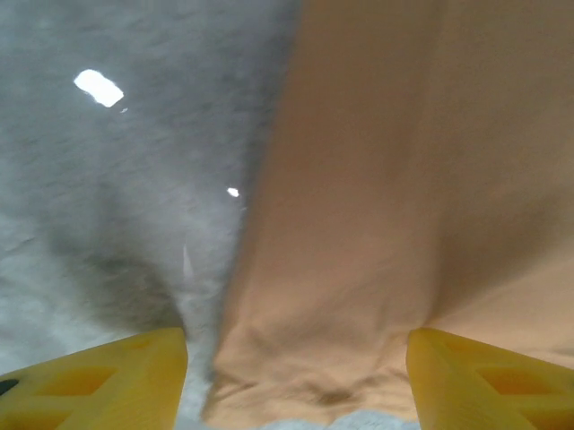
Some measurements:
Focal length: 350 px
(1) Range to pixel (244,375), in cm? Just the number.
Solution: 10.4
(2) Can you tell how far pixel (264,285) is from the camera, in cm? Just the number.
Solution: 8.4
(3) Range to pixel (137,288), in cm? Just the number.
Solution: 8.3
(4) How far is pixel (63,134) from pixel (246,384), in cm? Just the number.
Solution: 8.5
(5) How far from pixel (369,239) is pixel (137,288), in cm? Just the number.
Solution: 5.5
